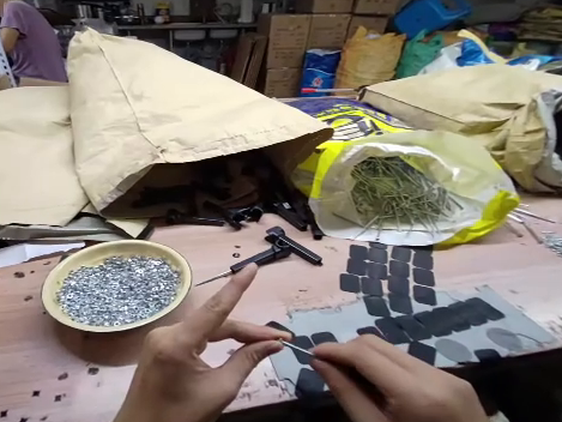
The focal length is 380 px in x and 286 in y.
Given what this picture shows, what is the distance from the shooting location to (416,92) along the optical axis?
96.0 cm

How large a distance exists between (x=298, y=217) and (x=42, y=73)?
1.814m

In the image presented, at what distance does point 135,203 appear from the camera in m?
0.636

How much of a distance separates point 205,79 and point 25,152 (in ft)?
1.463

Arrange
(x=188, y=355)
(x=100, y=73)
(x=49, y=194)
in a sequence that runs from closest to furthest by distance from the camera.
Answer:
(x=188, y=355) → (x=49, y=194) → (x=100, y=73)

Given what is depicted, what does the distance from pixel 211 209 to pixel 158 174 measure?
0.167 m

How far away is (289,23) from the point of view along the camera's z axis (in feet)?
7.848

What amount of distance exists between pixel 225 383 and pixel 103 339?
252 mm

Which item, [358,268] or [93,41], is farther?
[93,41]

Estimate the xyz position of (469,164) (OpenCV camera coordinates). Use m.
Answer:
(0.305, -0.110, 0.703)

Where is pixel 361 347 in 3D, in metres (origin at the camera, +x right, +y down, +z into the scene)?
(0.049, 0.120, 0.283)

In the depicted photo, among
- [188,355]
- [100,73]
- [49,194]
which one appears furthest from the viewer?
[100,73]

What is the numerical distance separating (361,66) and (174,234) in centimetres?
242.5

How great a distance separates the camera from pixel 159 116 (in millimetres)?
761

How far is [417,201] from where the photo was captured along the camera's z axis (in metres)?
0.781

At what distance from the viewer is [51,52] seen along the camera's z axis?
162.2 cm

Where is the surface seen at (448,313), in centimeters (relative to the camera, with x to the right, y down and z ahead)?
(19.7, 16.4, 54.1)

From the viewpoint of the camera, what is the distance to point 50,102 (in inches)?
29.92

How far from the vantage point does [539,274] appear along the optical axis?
0.643 meters

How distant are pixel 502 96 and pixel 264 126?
0.556 metres

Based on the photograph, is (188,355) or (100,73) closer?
(188,355)

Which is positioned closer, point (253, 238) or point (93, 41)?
point (253, 238)

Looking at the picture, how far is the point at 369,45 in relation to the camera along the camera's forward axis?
2.476 meters
